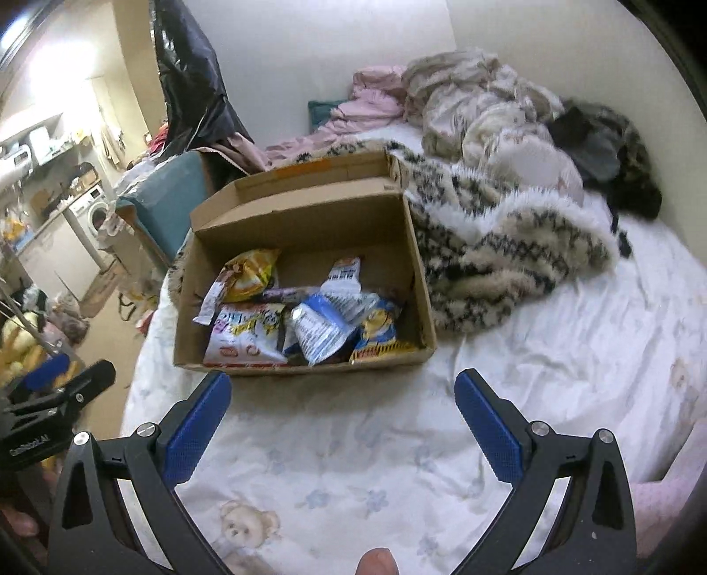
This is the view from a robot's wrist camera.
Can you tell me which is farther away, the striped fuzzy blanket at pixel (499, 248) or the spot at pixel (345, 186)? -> the spot at pixel (345, 186)
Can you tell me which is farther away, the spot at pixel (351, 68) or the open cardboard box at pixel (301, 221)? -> the spot at pixel (351, 68)
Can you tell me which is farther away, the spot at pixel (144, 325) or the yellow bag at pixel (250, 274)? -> the spot at pixel (144, 325)
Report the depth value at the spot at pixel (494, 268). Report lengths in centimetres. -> about 29.3 centimetres
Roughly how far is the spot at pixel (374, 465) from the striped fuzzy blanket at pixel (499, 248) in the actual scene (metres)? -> about 0.286 metres
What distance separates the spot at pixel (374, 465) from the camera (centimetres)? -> about 23.3 centimetres
